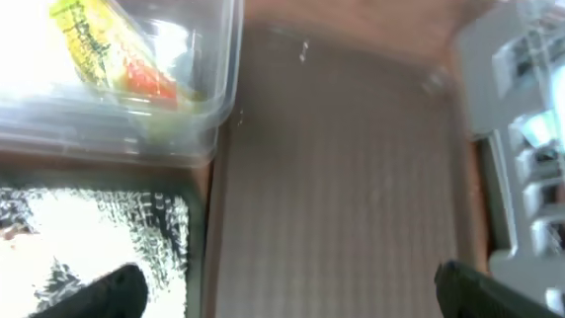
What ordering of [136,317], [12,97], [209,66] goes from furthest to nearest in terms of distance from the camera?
[209,66] → [12,97] → [136,317]

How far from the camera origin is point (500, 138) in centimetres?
38.6

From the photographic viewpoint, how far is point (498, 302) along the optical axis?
0.066 metres

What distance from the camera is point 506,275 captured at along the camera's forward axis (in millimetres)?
360

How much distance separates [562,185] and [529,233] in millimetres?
61

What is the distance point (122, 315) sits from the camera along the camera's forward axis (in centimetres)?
8.4

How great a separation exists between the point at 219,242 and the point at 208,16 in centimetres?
22.6

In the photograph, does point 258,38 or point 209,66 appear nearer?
point 209,66

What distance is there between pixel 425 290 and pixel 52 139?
0.379 metres

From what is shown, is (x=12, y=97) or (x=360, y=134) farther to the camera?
(x=360, y=134)

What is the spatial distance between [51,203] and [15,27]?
13.1 centimetres

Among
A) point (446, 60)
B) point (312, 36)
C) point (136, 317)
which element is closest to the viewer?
point (136, 317)

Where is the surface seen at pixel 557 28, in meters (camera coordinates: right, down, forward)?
(0.388, -0.185, 0.445)

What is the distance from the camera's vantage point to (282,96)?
1.102 feet

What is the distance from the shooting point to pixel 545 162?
1.127ft

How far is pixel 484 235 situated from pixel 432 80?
0.207m

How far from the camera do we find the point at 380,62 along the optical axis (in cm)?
39.6

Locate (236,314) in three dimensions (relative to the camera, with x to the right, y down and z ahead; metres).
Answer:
(-0.039, 0.132, 0.269)

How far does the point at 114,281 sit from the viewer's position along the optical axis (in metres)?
0.080

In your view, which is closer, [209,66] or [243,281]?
[243,281]

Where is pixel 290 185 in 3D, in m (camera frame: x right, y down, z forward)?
(0.008, 0.026, 0.315)

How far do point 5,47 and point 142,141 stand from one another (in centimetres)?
11.2

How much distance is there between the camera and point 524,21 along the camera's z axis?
376 millimetres
